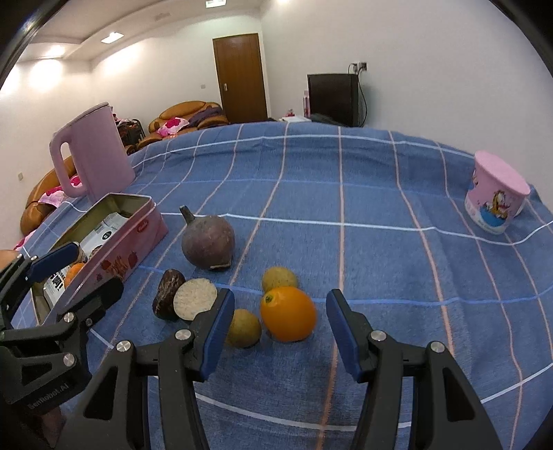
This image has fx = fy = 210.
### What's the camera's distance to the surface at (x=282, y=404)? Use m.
0.099 m

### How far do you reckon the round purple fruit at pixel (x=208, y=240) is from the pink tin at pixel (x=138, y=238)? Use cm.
10.1 cm

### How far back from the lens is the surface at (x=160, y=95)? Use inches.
112.8 in

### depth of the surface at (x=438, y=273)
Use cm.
14.8 cm

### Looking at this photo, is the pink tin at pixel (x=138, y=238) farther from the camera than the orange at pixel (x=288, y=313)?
yes

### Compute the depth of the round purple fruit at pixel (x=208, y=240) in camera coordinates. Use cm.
16.2 cm

